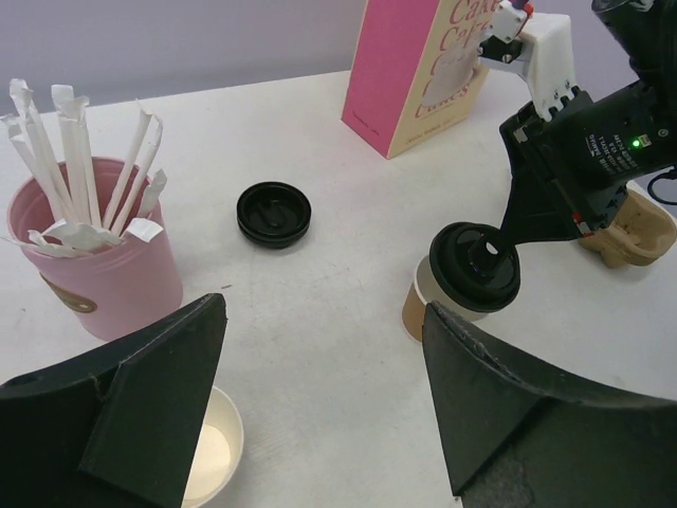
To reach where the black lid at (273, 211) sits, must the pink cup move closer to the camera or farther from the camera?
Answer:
farther
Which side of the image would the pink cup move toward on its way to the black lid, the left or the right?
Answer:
right
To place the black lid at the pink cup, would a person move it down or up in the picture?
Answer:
down
